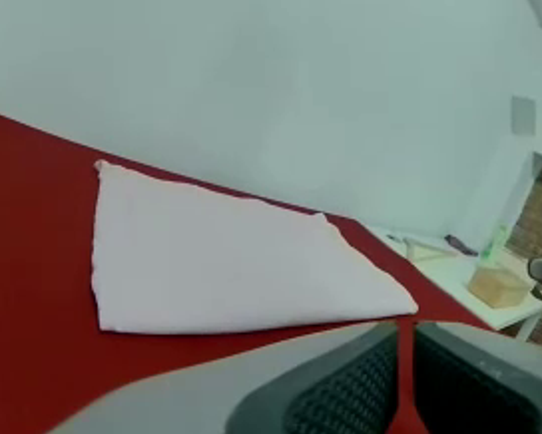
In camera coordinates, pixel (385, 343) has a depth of 9.5 cm.
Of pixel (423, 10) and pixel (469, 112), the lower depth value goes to pixel (423, 10).
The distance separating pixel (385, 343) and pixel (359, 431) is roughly 2.9 cm.
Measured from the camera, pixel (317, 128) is 91.9 cm away.
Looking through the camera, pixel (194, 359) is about 33.9 cm away.
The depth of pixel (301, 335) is 41.9 cm.
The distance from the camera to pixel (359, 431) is 8.3 cm.
